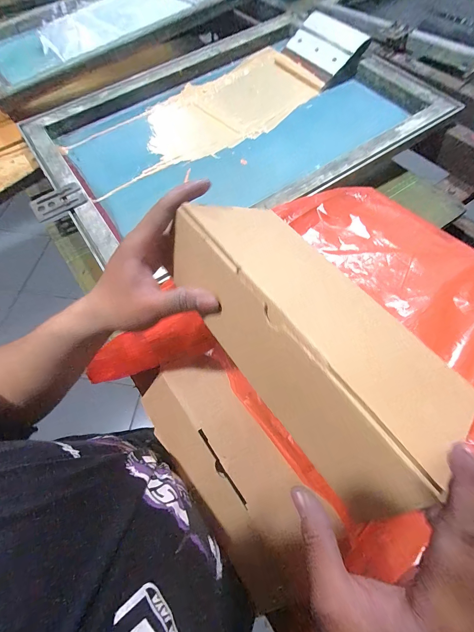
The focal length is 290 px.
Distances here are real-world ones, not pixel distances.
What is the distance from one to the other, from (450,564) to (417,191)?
56.4 cm

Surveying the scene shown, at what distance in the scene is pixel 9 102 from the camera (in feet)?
1.957

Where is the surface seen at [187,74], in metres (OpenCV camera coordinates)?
(-0.106, -0.517, 0.636)

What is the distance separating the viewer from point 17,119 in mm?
615

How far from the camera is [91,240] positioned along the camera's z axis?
1.432ft

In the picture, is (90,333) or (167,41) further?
(167,41)

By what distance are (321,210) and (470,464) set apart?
1.097ft

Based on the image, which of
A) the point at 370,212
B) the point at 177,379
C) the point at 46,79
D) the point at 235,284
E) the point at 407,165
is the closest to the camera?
the point at 235,284

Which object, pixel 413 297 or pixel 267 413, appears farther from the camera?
pixel 413 297

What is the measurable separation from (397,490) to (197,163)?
54.9 cm

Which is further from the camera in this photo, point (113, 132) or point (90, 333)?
point (113, 132)

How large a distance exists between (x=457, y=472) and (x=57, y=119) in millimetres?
770

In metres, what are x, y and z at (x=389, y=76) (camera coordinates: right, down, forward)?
(0.304, -0.475, 0.592)

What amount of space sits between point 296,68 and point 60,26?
2.361ft

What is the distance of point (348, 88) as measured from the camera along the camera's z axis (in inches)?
23.70

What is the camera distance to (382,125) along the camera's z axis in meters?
0.540

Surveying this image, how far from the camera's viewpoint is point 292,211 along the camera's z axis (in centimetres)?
38.0

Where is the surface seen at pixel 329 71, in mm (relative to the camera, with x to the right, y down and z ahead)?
(191, -504, 614)

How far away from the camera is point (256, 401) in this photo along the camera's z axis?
0.910ft

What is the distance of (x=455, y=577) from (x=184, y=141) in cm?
65.8

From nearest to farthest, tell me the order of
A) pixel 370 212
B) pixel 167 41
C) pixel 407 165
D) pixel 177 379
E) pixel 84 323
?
pixel 84 323, pixel 177 379, pixel 370 212, pixel 407 165, pixel 167 41

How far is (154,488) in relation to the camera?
0.249 metres

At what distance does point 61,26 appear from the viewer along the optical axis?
83.6 cm
